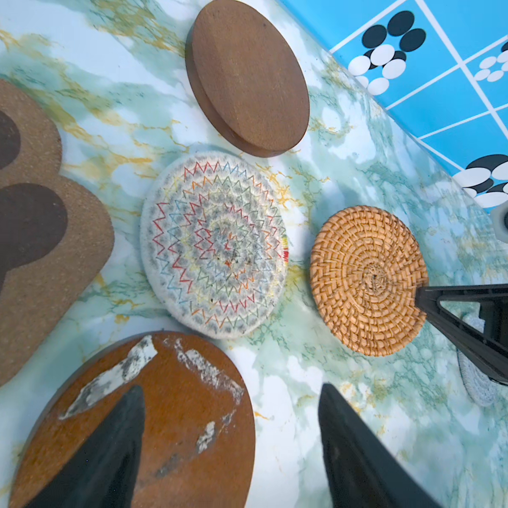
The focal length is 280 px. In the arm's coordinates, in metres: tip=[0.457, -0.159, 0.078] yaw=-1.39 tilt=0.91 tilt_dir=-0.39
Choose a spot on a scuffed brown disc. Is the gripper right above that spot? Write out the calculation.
Scuffed brown disc: pixel (184, 418)
Where the gripper would land: (165, 375)
Error right in the image ~ 0.011 m
Error up in the image ~ -0.019 m
Image right, in the arm's axes = (cos(yaw), sin(yaw)) = (cos(-1.39), sin(-1.39)) = (0.180, -0.984)
Image up, in the arm's axes = (-sin(yaw), cos(yaw)) = (0.984, 0.180)
Move = error right * image right + error up * image up = 0.011 * (0.180, -0.984) + (-0.019) * (0.984, 0.180) = (-0.017, -0.014) m
Goal = tip + move = (0.457, -0.159) + (-0.017, -0.014) = (0.440, -0.173) m
Length of the move = sqrt((-0.017)**2 + (-0.014)**2) = 0.022 m
Lined up (within 0.02 m)? 0.022 >= 0.02, so no
